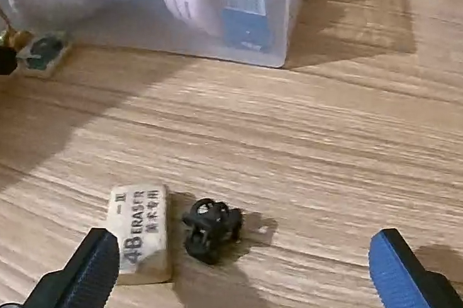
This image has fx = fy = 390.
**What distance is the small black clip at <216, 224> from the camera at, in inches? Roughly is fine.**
5 inches

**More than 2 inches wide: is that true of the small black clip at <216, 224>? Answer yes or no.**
no

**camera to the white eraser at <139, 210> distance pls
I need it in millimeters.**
142 millimeters

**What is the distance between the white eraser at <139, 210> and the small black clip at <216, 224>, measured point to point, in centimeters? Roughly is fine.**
3 centimeters

